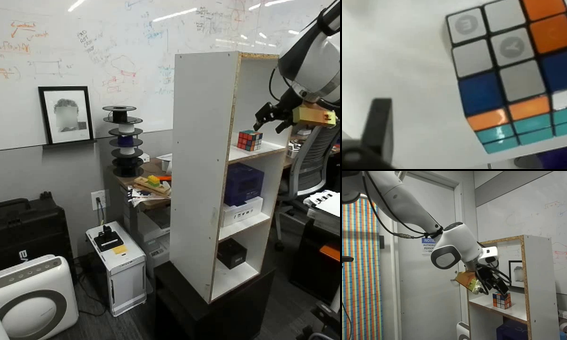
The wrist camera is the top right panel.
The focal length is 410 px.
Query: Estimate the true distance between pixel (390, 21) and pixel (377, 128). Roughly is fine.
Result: The distance is about 9 centimetres.
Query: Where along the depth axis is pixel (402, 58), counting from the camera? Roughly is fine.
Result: Depth: 24 centimetres.
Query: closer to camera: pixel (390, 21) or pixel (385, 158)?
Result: Pixel (385, 158), by the look of it.
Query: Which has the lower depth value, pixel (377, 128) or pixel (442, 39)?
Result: Pixel (377, 128) sits closer.
